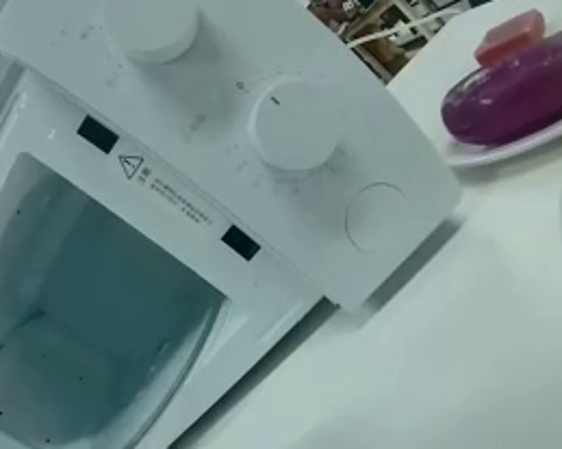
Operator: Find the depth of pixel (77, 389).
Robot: It's about 34.9cm away.
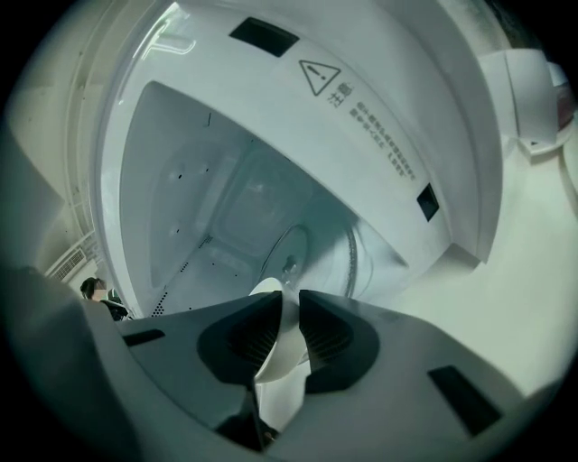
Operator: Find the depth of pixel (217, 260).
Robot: It's about 31.9cm away.
